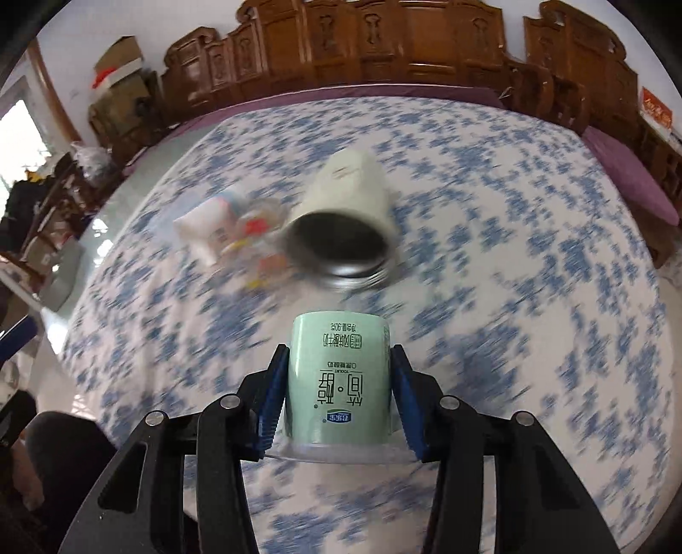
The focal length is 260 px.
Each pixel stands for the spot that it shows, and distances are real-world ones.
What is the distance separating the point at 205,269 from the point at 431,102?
582 mm

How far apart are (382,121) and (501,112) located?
303 millimetres

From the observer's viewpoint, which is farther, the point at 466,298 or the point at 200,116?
the point at 200,116

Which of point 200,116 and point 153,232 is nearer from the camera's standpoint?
point 153,232

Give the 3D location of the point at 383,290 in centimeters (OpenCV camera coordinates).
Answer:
(4.1, 0.5, 24.2)

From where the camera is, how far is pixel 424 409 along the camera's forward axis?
0.073 metres

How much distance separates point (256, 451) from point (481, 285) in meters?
0.233

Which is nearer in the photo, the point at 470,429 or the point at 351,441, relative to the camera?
the point at 470,429

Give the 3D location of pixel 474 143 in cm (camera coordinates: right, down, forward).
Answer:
(22.9, -24.3, 35.6)

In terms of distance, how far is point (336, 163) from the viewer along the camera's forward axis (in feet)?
0.792

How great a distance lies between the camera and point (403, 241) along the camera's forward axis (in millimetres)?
270

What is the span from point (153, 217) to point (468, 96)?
1.113 metres

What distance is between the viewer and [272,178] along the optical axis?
15.11 inches

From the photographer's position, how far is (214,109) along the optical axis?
1.273 meters

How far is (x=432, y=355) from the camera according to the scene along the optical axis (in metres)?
0.201

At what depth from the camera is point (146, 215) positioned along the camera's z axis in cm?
43.0

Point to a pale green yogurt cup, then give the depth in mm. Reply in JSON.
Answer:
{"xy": [339, 379], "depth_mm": 95}

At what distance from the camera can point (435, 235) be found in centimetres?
26.8
